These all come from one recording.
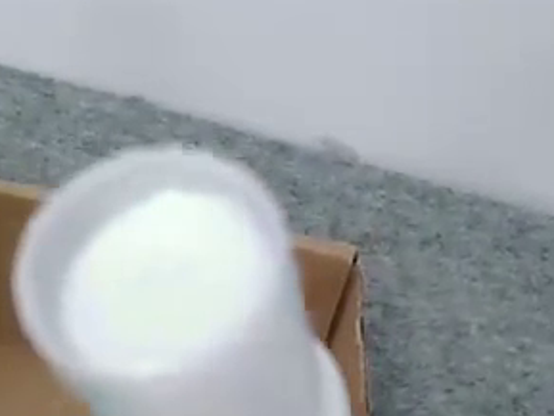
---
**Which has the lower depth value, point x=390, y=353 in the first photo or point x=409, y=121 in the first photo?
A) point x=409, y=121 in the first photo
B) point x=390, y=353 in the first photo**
B

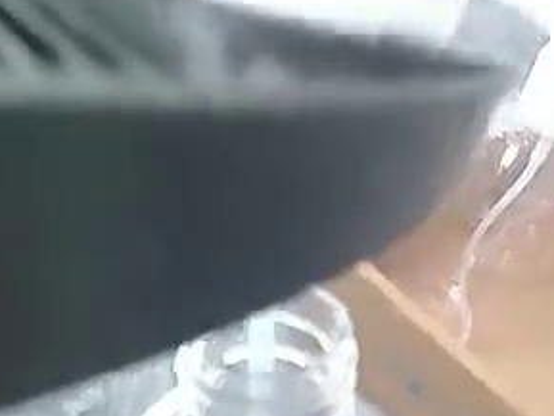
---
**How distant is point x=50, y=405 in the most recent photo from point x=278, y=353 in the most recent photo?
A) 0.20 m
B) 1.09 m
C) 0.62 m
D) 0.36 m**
A

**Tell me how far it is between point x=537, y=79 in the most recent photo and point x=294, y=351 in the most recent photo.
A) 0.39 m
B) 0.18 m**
B

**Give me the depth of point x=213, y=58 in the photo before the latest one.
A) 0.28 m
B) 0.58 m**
A

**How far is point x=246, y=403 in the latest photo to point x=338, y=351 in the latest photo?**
0.01 m

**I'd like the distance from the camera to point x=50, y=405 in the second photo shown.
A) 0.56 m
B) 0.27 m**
B

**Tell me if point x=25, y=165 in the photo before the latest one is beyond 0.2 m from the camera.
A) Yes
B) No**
A

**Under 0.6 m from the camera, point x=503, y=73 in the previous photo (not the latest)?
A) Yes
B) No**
A

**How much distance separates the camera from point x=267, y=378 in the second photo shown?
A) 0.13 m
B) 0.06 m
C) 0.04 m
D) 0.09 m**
D

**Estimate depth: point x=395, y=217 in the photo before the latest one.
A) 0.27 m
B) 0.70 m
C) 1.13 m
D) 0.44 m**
A

